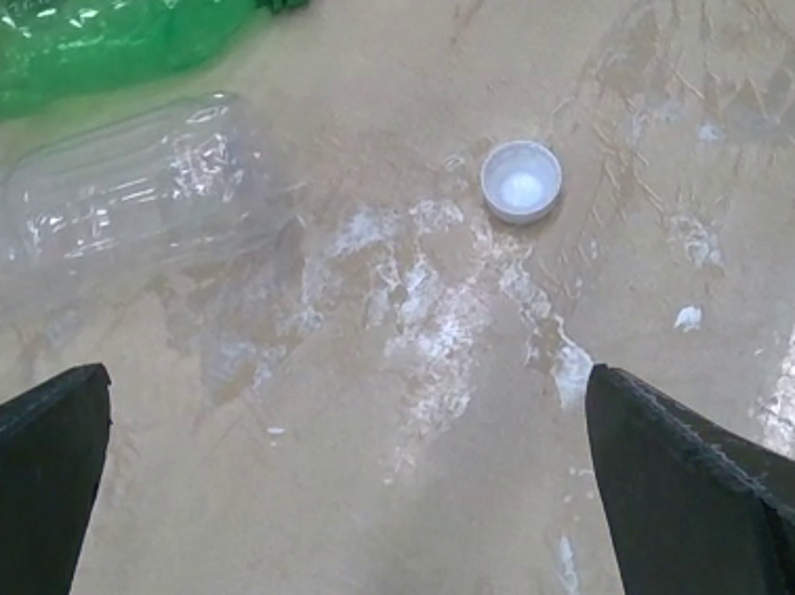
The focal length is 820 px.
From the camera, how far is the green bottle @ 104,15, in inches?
The camera is 13.1 in from the green bottle @ 104,15.
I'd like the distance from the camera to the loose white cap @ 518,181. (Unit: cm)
Roughly 32.2 cm from the viewpoint.
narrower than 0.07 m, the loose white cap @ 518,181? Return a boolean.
True
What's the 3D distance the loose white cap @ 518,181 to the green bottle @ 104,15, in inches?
7.1 in or so.
